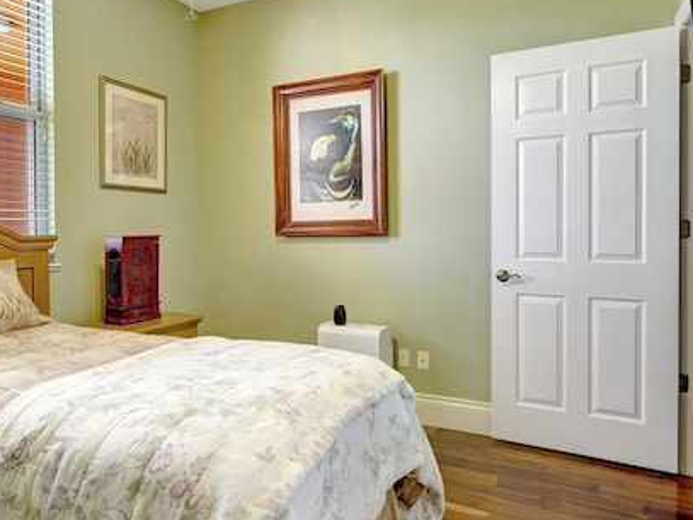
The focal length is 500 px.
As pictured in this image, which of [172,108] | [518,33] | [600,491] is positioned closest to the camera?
[600,491]

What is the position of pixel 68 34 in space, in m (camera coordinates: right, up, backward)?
(-1.59, 1.28, -2.67)

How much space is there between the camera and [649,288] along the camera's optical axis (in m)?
2.62

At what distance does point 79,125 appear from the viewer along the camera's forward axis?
9.07 feet

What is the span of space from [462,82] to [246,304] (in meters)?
2.13

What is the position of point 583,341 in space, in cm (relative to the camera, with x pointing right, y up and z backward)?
(123, -42, -276)

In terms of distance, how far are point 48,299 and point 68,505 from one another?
1845mm

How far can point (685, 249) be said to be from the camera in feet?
8.53

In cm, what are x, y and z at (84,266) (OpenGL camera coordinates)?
(-155, -4, -284)

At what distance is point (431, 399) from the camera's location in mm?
3212

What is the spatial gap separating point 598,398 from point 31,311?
2840mm

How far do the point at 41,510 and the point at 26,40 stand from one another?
8.11ft

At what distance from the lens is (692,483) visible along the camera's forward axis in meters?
2.57

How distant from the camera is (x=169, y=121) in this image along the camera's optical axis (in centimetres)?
347

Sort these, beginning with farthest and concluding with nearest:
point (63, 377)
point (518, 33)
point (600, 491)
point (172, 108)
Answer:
1. point (172, 108)
2. point (518, 33)
3. point (600, 491)
4. point (63, 377)

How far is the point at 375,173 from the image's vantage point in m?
3.24

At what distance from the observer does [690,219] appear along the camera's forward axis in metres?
2.58

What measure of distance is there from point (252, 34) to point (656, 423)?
3.42 meters

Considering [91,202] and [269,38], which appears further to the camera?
[269,38]

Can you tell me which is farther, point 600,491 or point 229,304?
point 229,304

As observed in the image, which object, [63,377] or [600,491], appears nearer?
[63,377]

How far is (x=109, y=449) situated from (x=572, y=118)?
2.61 meters

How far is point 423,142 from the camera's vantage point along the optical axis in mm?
3157
